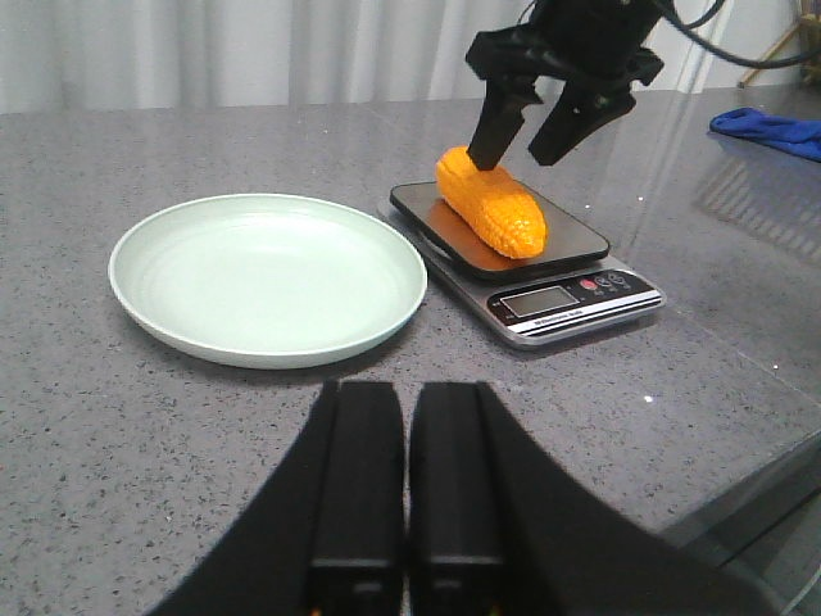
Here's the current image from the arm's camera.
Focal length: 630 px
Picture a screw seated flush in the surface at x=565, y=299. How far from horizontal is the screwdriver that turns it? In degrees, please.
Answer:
88°
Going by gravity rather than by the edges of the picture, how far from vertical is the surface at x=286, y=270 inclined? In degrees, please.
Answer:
89°
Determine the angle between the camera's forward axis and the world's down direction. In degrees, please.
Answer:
57°
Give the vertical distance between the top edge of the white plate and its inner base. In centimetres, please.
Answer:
2 cm
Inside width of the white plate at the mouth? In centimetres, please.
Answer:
19 cm
